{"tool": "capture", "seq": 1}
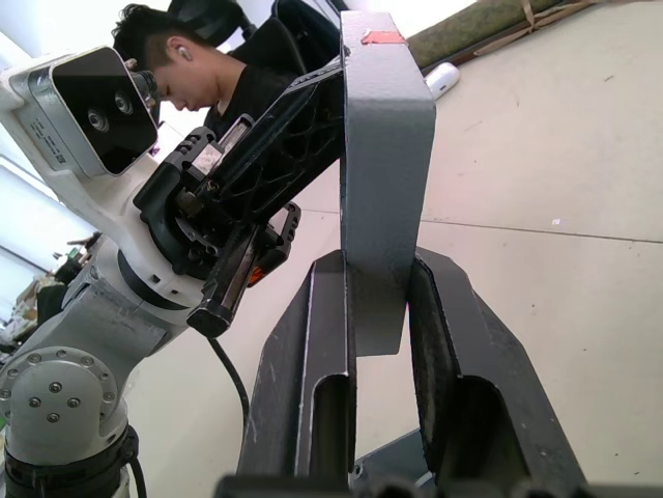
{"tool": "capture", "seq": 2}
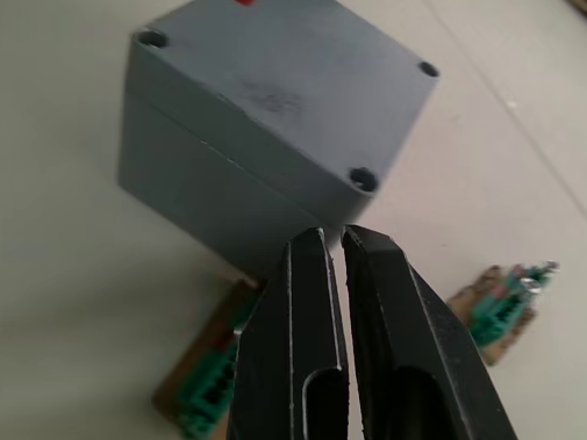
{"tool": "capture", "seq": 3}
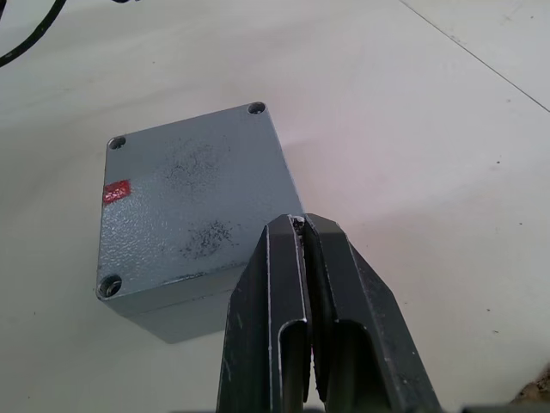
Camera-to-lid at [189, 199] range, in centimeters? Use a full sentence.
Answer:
Seen from the camera, the lid at [189, 199] lies at a depth of 12.1cm.
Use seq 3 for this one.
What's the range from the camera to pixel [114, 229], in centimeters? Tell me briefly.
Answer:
The scene depth at pixel [114, 229] is 11.7cm.
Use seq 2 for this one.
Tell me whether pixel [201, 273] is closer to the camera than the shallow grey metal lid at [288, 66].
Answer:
No
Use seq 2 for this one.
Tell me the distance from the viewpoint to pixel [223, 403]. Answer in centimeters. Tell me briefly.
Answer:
Pixel [223, 403] is at a depth of 11.7cm.
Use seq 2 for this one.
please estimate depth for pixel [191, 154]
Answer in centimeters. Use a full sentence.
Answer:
Seen from the camera, pixel [191, 154] lies at a depth of 11.9cm.
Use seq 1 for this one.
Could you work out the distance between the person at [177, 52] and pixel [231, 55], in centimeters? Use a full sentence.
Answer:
The segment joining the person at [177, 52] and pixel [231, 55] has a length of 12.1cm.
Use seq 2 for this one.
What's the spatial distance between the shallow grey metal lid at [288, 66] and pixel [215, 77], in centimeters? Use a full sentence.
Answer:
The actual distance between the shallow grey metal lid at [288, 66] and pixel [215, 77] is close to 2.4cm.
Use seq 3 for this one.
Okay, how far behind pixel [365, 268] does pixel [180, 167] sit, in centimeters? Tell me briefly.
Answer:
With pixel [365, 268] set to zero depth, pixel [180, 167] sits at 6.2cm.
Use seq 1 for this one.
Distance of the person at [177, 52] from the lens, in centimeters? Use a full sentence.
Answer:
Seen from the camera, the person at [177, 52] lies at a depth of 89.0cm.
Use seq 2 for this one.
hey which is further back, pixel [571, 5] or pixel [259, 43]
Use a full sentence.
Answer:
Measured from the camera, the farther of pixel [571, 5] and pixel [259, 43] is pixel [571, 5].
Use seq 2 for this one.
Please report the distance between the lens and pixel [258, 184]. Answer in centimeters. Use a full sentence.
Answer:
Seen from the camera, pixel [258, 184] lies at a depth of 11.5cm.
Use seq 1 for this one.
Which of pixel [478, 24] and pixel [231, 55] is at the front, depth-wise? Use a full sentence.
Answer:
Between pixel [478, 24] and pixel [231, 55], the one that comes first in depth is pixel [478, 24].
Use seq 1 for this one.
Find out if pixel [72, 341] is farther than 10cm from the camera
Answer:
Yes
